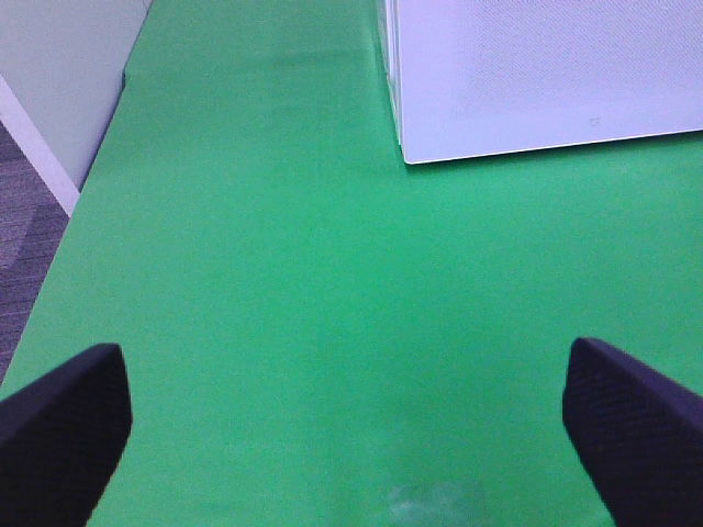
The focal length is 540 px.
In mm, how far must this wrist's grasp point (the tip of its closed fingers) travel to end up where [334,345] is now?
302

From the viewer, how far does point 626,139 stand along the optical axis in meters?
0.531

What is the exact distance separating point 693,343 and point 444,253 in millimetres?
190

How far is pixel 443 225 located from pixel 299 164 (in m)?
0.175

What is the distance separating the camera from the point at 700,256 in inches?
16.97

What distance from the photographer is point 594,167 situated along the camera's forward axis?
0.512 metres

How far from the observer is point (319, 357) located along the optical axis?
1.355 feet

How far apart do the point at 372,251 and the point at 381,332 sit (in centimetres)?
8.4

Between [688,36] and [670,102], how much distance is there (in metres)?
0.064

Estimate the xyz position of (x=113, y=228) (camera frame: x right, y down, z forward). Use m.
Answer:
(-0.234, -0.011, 0.541)

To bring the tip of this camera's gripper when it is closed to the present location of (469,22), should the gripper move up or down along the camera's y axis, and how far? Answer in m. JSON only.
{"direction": "up", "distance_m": 0.203}

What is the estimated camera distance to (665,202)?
1.552 ft

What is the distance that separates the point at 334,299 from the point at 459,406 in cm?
13.3

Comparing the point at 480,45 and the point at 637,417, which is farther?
the point at 480,45

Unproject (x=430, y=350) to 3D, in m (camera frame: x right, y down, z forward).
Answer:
(0.060, 0.083, 0.405)

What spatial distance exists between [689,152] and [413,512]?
412 millimetres

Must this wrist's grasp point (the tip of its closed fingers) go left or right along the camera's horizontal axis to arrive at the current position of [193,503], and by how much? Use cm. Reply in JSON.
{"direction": "left", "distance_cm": 10.0}

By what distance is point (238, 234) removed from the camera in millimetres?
515

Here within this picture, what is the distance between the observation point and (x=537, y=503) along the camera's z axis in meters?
0.327

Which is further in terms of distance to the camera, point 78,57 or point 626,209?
point 78,57

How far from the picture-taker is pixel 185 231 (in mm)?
526

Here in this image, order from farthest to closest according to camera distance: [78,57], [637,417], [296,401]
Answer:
[78,57] > [296,401] > [637,417]

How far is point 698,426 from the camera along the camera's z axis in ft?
0.271

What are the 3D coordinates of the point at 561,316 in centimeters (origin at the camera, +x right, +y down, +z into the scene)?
(16.0, 5.8, 41.0)

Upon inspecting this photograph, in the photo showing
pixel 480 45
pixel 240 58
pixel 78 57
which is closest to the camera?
pixel 480 45

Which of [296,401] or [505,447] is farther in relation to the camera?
[296,401]

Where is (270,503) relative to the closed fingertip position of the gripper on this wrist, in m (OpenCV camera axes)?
(-0.050, 0.135, 0.225)
